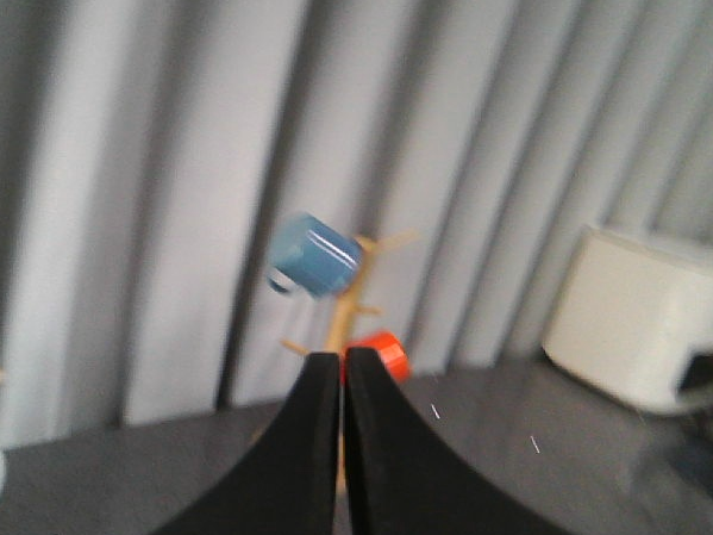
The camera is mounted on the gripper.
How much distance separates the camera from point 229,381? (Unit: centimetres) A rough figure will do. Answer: about 75 centimetres
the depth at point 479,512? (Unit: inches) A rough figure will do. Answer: about 3 inches
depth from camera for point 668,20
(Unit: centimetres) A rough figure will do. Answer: about 89 centimetres
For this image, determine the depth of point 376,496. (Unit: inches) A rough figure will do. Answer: about 3 inches
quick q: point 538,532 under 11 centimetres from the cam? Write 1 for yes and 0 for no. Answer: 1
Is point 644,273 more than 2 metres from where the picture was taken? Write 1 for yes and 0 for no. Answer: 0
